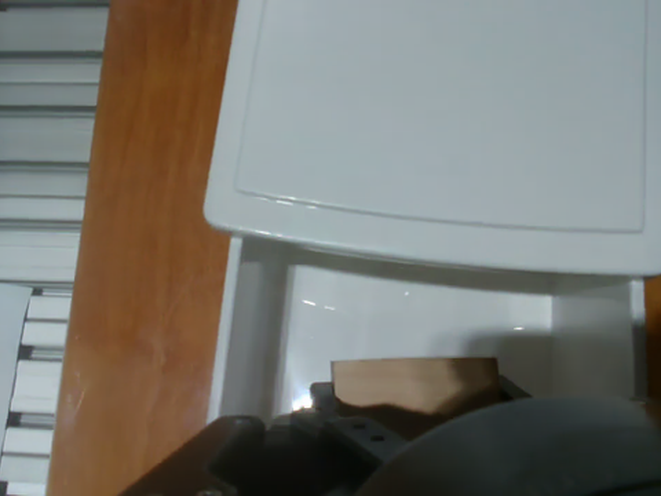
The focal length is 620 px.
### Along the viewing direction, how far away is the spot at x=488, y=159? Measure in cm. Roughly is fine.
23 centimeters.

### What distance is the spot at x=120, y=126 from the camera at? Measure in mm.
The depth is 457 millimeters.

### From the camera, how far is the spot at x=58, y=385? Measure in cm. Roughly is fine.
It's about 42 centimeters away.

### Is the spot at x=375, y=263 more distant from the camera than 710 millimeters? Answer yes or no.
No.

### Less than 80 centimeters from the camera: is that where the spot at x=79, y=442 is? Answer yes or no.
Yes.

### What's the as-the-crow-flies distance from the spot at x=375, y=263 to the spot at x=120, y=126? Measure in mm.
The distance is about 246 millimeters.

